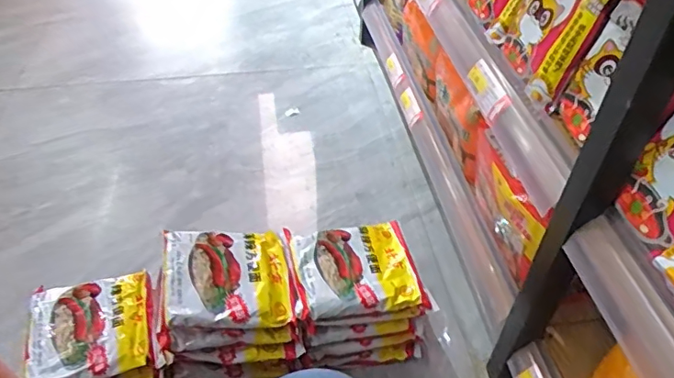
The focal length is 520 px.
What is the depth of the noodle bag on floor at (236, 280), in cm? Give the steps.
Opposite edges: (161, 284), (292, 284)
Physical span ≈ 15.2 cm
Span in pixels = 292 − 161 = 131 px
Distance = focal length × physical span / span in pixels = 520 × 15.2 / 131 = 60.3 cm
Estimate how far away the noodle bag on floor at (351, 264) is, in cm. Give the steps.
Opposite edges: (298, 278), (413, 262)
Physical span ≈ 14.4 cm
Span in pixels = √((413 − 298)² + (278 − 262)²) = 116 px
Distance = focal length × physical span / span in pixels = 520 × 14.4 / 116 = 64.6 cm
